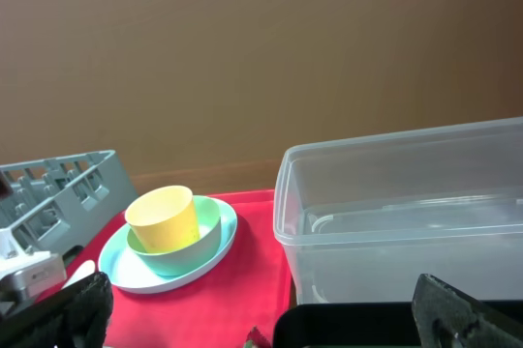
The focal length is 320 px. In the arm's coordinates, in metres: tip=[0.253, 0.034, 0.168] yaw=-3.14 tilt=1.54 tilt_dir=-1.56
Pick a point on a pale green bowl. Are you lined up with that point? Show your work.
Pale green bowl: at (180, 261)
Going straight down, the gripper lands: below the picture
Gap right in the picture ≈ -0.122 m
Gap up in the picture ≈ 0.196 m
Picture right, in the arm's axes = (cos(yaw), sin(yaw)) = (cos(-3.14), sin(-3.14)) = (-1.000, -0.002)
Picture up, in the arm's axes = (-sin(yaw), cos(yaw)) = (0.002, -1.000)
Move = gap right × picture right + gap up × picture up = -0.122 × (-1.000, -0.002) + 0.196 × (0.002, -1.000) = (0.122, -0.196) m
Goal = tip + move = (0.253, 0.034) + (0.122, -0.196) = (0.375, -0.162) m
Length of the move = √(0.122² + (-0.196)²) = 0.231 m
Lined up (within 0.02 m)? 0.231 ≥ 0.02, so no
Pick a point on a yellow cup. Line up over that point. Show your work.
Yellow cup: at (161, 214)
Going straight down, the gripper lands: below the picture
Gap right in the picture ≈ -0.133 m
Gap up in the picture ≈ 0.217 m
Picture right, in the arm's axes = (cos(yaw), sin(yaw)) = (cos(-3.14), sin(-3.14)) = (-1.000, -0.002)
Picture up, in the arm's axes = (-sin(yaw), cos(yaw)) = (0.002, -1.000)
Move = gap right × picture right + gap up × picture up = -0.133 × (-1.000, -0.002) + 0.217 × (0.002, -1.000) = (0.133, -0.217) m
Goal = tip + move = (0.253, 0.034) + (0.133, -0.217) = (0.386, -0.183) m
Length of the move = √(0.133² + (-0.217)²) = 0.255 m
Lined up already (within 0.02 m)? 0.255 ≥ 0.02, so no
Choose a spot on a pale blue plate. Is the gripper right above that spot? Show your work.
Pale blue plate: at (133, 276)
Going straight down, the gripper lands: below the picture
Gap right in the picture ≈ -0.193 m
Gap up in the picture ≈ 0.210 m
Picture right, in the arm's axes = (cos(yaw), sin(yaw)) = (cos(-3.14), sin(-3.14)) = (-1.000, -0.002)
Picture up, in the arm's axes = (-sin(yaw), cos(yaw)) = (0.002, -1.000)
Move = gap right × picture right + gap up × picture up = -0.193 × (-1.000, -0.002) + 0.210 × (0.002, -1.000) = (0.193, -0.210) m
Goal = tip + move = (0.253, 0.034) + (0.193, -0.210) = (0.446, -0.176) m
Length of the move = √(0.193² + (-0.210)²) = 0.285 m
Lined up (within 0.02 m)? 0.285 ≥ 0.02, so no
